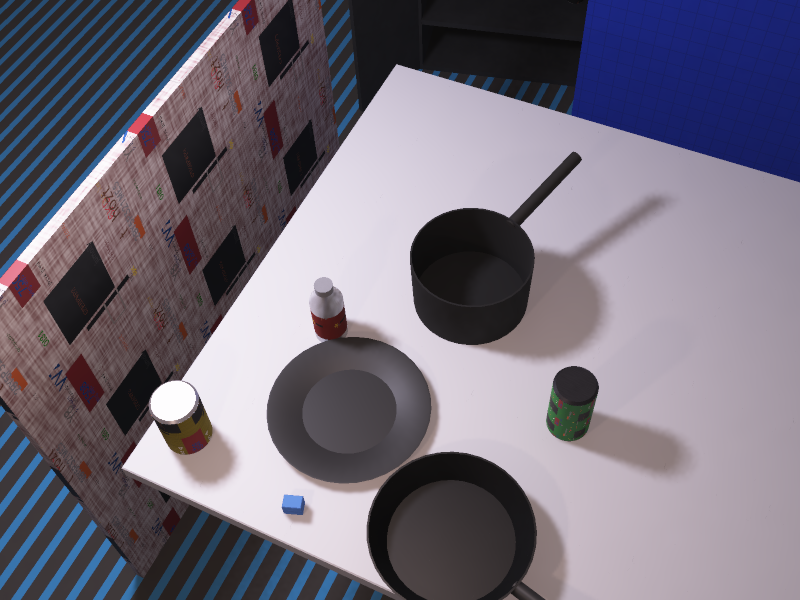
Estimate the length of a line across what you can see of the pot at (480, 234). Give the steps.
Physical size ≈ 17.7 cm
Endpoints: (434, 217), (534, 255)
Apparent size = √((534 − 434)² + (255 − 217)²) = 107 px
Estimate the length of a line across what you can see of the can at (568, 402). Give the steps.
Physical size ≈ 6.4 cm
Endpoints: (550, 398), (593, 409)
Apparent size = √((593 − 550)² + (409 − 398)²) = 44 px
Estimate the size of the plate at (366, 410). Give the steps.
Physical size ≈ 25.6 cm
Endpoints: (267, 410), (430, 410)
Apparent size = 430 − 267 = 163 px
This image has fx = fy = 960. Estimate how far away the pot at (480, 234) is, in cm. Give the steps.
Depth = focal length × physical size / apparent size = 960 × 17.7 / 107 = 158.8 cm
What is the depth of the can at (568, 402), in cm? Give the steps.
Depth = focal length × physical size / apparent size = 960 × 6.4 / 44 = 139.6 cm
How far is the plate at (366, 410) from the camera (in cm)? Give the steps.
Depth = focal length × physical size / apparent size = 960 × 25.6 / 163 = 150.8 cm
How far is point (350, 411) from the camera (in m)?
1.506
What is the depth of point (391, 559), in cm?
136.8
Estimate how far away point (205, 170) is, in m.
1.742
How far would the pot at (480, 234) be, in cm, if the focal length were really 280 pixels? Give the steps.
Depth = focal length × physical size / apparent size = 280 × 17.7 / 107 = 46.3 cm
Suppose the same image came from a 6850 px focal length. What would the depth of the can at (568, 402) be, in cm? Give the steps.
Depth = focal length × physical size / apparent size = 6850 × 6.4 / 44 = 996.4 cm
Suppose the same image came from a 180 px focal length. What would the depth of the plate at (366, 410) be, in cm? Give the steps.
Depth = focal length × physical size / apparent size = 180 × 25.6 / 163 = 28.3 cm
